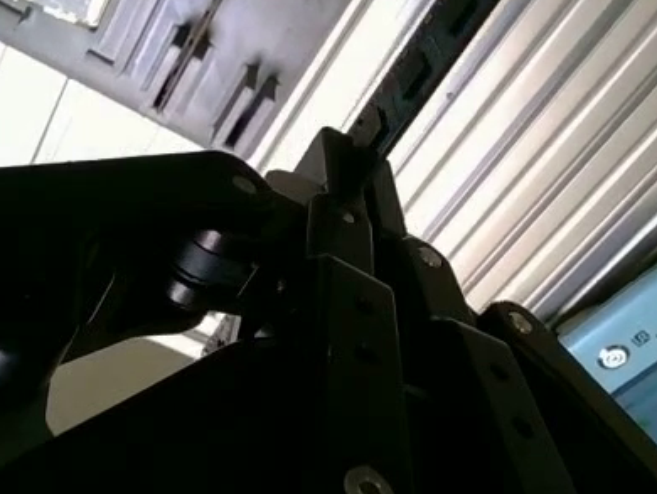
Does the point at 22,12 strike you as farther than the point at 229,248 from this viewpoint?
Yes

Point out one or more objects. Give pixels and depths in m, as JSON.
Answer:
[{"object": "ribbed table", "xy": [652, 17], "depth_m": 0.301}, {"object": "ram", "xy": [442, 49], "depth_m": 0.127}]

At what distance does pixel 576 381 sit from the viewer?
10.8cm

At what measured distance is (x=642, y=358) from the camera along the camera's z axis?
37.2 centimetres

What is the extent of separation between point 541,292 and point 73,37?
0.285 meters

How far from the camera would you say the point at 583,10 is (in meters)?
0.299

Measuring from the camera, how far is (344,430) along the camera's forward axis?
0.069m

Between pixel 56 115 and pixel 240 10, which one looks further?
pixel 56 115

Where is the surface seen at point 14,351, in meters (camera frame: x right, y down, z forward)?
(-0.032, 0.011, 0.068)

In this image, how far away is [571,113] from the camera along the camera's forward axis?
328 mm

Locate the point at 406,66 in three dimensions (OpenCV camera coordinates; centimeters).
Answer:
(1.6, -3.7, 13.4)

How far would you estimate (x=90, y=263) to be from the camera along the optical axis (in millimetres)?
84

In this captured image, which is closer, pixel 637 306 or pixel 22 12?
pixel 22 12

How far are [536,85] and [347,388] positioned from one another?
279 millimetres

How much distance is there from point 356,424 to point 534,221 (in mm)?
314

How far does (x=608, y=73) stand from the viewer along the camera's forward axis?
0.316m

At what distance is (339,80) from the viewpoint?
0.314 m

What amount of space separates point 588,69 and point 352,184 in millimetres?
228
